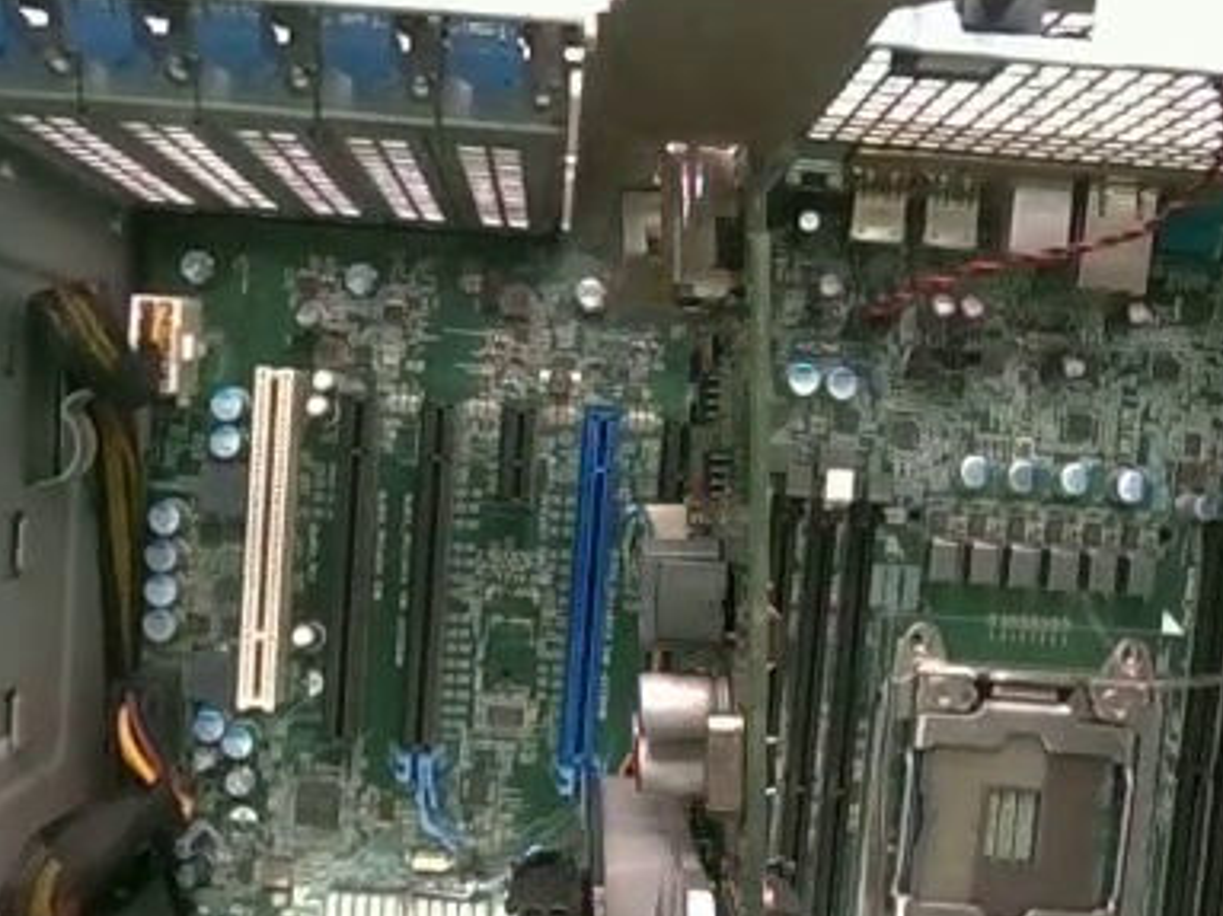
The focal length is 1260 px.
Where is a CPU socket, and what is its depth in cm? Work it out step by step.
Location: (1010, 840)
Edges: (876, 798), (1150, 819)
Span in the image = sqrt((1150 - 876)^2 + (819 - 798)^2) = 275 px
Actual span ≈ 7.4 cm
Depth = focal length * actual span / span in the image = 1260 * 7.4 / 275 = 33.9 cm
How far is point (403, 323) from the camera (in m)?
0.32
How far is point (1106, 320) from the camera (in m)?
0.32
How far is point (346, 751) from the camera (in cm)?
32.7
